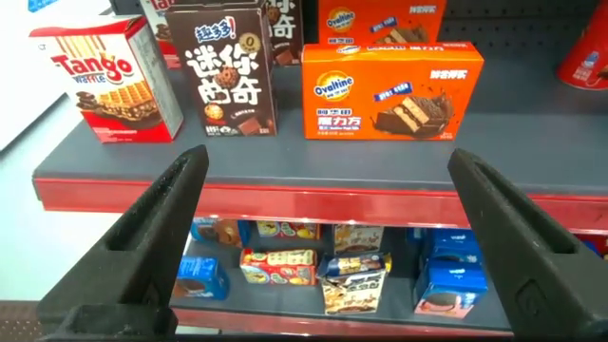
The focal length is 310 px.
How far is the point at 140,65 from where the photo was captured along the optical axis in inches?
12.13

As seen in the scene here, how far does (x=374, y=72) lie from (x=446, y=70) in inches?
2.69

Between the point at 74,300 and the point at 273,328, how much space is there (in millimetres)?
659

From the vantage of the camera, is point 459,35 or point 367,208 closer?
point 367,208

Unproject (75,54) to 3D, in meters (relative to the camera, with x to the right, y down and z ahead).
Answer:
(-0.223, -0.118, 0.299)

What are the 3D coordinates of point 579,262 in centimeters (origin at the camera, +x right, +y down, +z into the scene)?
(6.6, 2.1, 7.4)

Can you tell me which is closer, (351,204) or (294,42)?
(351,204)

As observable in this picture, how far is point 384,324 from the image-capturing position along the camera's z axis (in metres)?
0.615

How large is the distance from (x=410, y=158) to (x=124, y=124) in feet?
1.090

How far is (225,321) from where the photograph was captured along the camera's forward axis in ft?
2.142

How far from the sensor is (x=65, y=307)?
6.2cm

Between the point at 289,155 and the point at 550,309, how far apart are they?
297 millimetres

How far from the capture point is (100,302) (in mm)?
63

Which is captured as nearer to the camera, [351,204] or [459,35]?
[351,204]

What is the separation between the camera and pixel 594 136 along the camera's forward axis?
1.175ft

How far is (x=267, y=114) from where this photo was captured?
0.359 metres

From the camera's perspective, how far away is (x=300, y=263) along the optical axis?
24.26 inches
